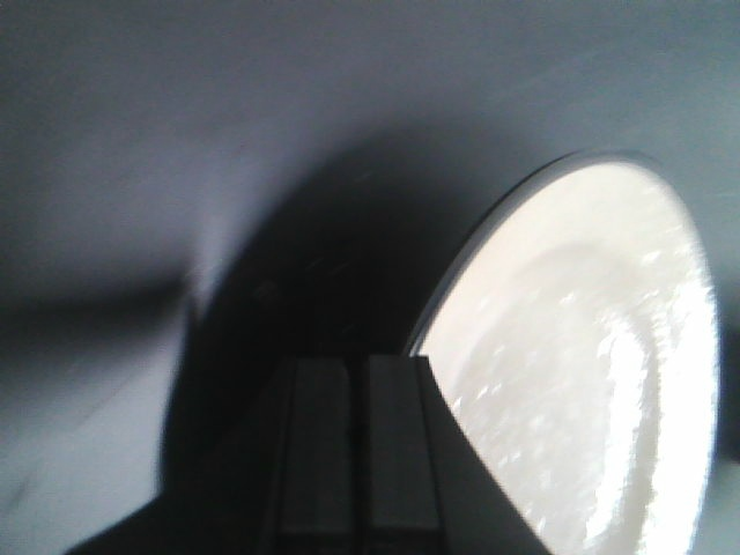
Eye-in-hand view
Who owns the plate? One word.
Unknown

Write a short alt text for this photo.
A shiny white plate sits on a dark surface beside a black gripper.

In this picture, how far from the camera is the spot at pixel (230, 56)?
Approximately 5.4 inches.

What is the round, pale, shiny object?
A plate

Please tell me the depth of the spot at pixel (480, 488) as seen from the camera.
Approximately 3.1 inches.

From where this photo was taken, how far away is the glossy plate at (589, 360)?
The depth is 9.1 inches.

